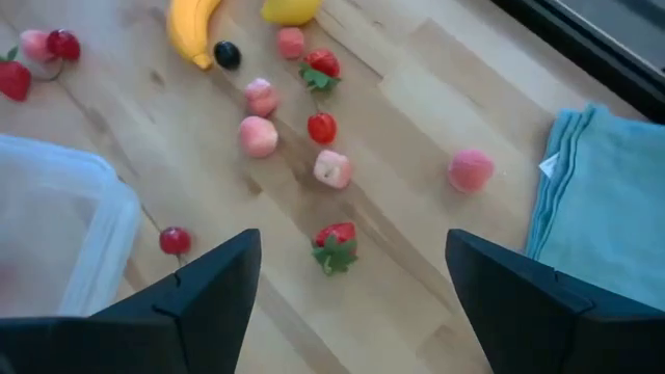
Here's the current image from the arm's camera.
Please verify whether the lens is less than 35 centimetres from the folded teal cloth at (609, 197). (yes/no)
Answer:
yes
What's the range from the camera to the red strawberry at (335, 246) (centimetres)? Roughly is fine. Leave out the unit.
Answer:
24
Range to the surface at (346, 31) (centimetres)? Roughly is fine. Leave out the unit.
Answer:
32
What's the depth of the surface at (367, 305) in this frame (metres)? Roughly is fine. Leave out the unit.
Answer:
0.26
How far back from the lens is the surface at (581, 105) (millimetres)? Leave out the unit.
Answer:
284
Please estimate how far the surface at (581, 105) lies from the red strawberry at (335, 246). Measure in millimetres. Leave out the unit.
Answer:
240
